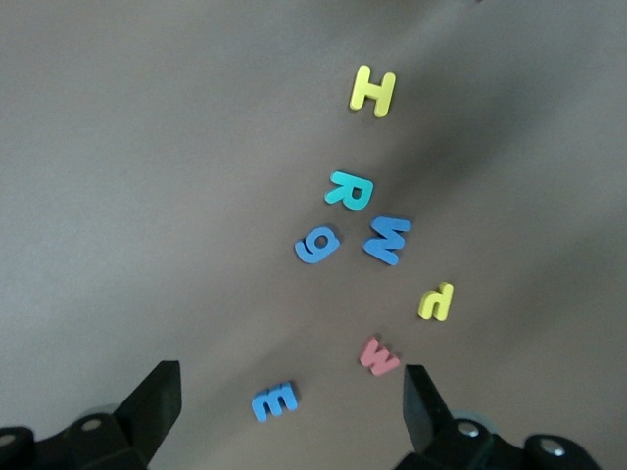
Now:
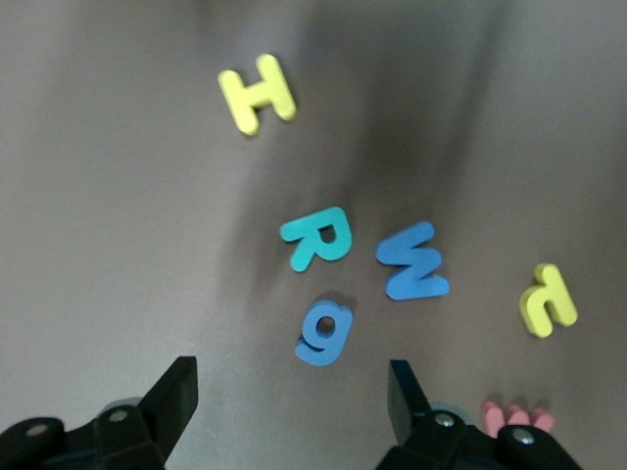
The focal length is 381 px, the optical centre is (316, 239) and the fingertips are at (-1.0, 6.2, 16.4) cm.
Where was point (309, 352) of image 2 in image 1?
[303, 250]
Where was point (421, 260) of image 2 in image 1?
[393, 240]
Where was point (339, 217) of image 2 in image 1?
[368, 188]
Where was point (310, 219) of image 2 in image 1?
[353, 178]
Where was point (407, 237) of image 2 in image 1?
[394, 222]
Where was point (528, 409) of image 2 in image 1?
[389, 353]
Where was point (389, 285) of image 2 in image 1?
[368, 241]
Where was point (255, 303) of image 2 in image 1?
[292, 202]
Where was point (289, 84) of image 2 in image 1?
[392, 97]
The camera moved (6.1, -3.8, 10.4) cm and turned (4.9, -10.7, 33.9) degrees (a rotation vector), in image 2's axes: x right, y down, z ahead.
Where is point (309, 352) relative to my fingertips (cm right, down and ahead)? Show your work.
Match in image 1: (303, 250)
Lens distortion: small
Corrected for the turn = (303, 250) rotated by (-4.9, 10.7, -33.9) degrees = (389, 266)
Disparity in y = 266 - 352 = -86 px
Pixels from centre = 266 - 239 = 27 px
Depth = (focal length * move down - pixels from centre * move ahead) / disparity = (381 * (-3.8) - 27 * 10.4) / (-86) = (-1447.8 - 280.8) / (-86) = -1728.6 / (-86) = 20.1 cm
Right of the camera = (x - centre x) * depth / focal length = (309 - 316) * 20.1 / 381 = -0.4 cm
Down from the camera = (y - centre y) * depth / focal length = (352 - 239) * 20.1 / 381 = 6.0 cm
From the fingertips = (right, down, depth) - fingertips = (-0.4, 6.0, 20.1) - (-1.0, 6.2, 16.4) = (0.6, -0.2, 3.7) cm
Is that point where the fingertips would close? no
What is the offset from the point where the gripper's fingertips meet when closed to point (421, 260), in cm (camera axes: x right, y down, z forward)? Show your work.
Match in image 1: (393, 240)
Lens distortion: small
Corrected for the turn = (393, 240) rotated by (-4.9, 10.7, -33.9) degrees = (463, 205)
Disparity in y = 205 - 260 = -55 px
Pixels from centre = 205 - 239 = -34 px
Depth = (focal length * move down - pixels from centre * move ahead) / disparity = (381 * (-3.8) - (-34) * 10.4) / (-55) = (-1447.8 - (-353.6)) / (-55) = -1094.2 / (-55) = 19.9 cm
Right of the camera = (x - centre x) * depth / focal length = (421 - 316) * 19.9 / 381 = 5.5 cm
Down from the camera = (y - centre y) * depth / focal length = (260 - 239) * 19.9 / 381 = 1.1 cm
From the fingertips = (right, down, depth) - fingertips = (5.5, 1.1, 19.9) - (-1.0, 6.2, 16.4) = (6.5, -5.1, 3.5) cm
Is that point where the fingertips would close? no
